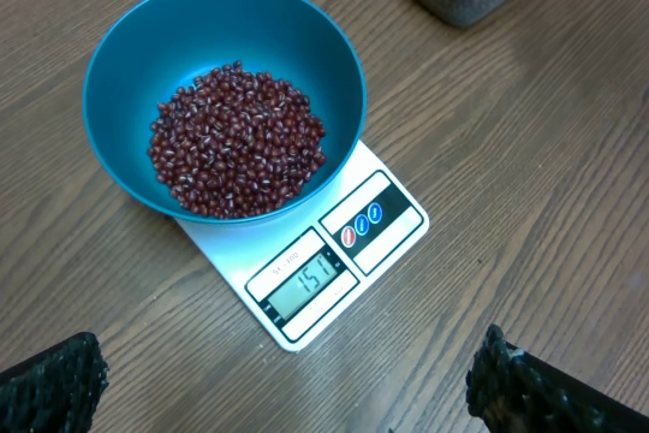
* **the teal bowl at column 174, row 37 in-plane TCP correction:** left: 8.5 cm; up: 6.6 cm
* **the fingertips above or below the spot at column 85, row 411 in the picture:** above
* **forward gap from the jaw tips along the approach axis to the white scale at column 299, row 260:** 17.5 cm
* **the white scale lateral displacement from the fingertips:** right: 0.4 cm
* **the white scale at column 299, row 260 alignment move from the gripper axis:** right: 0.4 cm; down: 8.3 cm
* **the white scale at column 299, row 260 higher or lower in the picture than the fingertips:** higher
